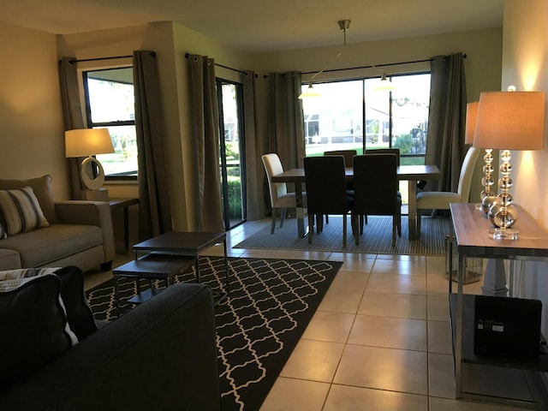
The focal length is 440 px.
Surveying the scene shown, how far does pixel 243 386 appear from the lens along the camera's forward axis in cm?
223

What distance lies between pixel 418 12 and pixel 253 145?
2.76m

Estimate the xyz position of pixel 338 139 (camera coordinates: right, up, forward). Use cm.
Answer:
(97, 98, 666)

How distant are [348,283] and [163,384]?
8.19 ft

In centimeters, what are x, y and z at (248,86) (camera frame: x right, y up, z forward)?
(-36, 170, 630)

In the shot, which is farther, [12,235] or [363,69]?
[363,69]

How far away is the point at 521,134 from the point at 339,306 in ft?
5.49

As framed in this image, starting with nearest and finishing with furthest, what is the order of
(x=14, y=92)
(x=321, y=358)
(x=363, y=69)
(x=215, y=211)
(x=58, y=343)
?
1. (x=58, y=343)
2. (x=321, y=358)
3. (x=14, y=92)
4. (x=215, y=211)
5. (x=363, y=69)

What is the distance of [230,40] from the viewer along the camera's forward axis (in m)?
5.65

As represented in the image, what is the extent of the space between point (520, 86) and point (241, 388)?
98.5 inches

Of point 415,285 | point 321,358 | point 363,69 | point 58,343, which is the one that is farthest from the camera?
point 363,69

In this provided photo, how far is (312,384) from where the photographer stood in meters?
2.22

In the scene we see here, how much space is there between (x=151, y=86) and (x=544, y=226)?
3.90 metres

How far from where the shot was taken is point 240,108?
636 cm

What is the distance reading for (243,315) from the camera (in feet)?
10.2

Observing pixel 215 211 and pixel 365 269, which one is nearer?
pixel 365 269

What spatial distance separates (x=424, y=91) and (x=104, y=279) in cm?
476

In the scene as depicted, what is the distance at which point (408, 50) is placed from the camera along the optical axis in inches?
236

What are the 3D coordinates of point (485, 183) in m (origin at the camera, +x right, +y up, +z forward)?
(1.36, 0.14, 2.85)

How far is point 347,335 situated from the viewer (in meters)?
2.73

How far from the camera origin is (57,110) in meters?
4.94

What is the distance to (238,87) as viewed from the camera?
248 inches

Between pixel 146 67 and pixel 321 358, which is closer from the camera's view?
pixel 321 358
